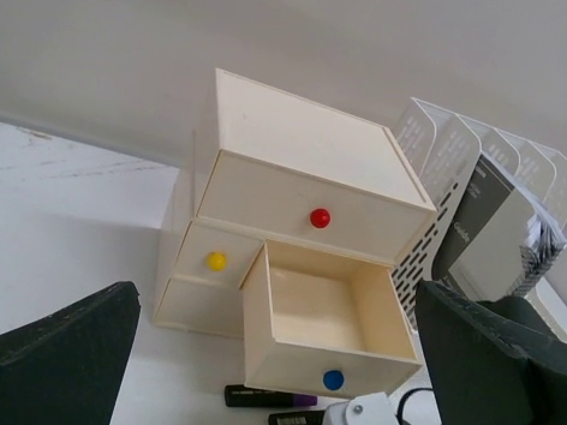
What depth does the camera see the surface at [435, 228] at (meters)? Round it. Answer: 0.67 meters.
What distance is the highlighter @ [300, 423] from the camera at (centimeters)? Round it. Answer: 48 centimeters.
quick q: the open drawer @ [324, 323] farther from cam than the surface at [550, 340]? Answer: Yes.
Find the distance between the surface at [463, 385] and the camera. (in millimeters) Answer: 106 millimeters.
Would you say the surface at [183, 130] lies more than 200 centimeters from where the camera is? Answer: No.
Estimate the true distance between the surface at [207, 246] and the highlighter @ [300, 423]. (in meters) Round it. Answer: 0.21 meters.
